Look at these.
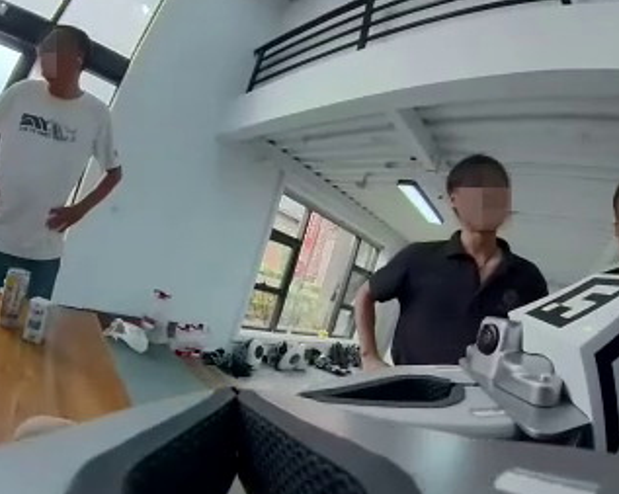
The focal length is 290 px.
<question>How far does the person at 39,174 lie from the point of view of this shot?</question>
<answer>2.6ft</answer>
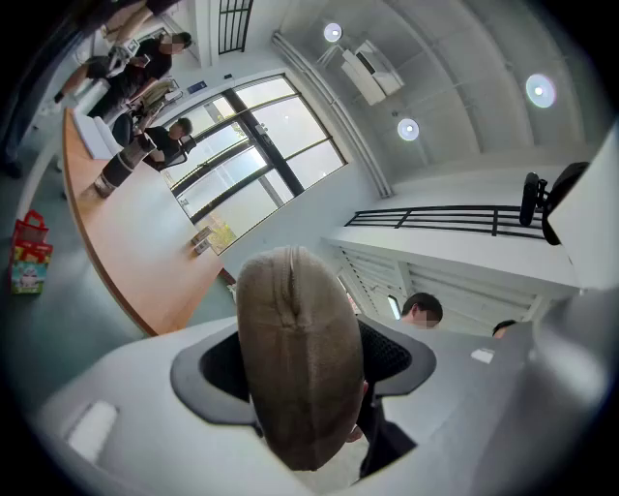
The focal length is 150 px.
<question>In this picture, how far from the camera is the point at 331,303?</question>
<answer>0.3ft</answer>
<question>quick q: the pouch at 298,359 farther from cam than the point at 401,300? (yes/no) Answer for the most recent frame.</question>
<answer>no</answer>
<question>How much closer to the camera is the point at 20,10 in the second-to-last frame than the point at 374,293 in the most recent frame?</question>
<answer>7.2ft</answer>
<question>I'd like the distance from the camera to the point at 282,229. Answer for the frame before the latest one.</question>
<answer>13.0ft</answer>
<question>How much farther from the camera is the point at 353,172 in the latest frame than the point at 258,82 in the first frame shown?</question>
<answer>2.1ft</answer>
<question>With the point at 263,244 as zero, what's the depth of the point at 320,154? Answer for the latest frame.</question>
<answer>1.7ft</answer>
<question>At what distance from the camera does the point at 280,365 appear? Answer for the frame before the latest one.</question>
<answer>12.1ft</answer>
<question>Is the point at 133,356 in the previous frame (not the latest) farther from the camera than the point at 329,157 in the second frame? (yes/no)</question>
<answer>no</answer>
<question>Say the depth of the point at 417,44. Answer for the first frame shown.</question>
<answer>5.9ft</answer>
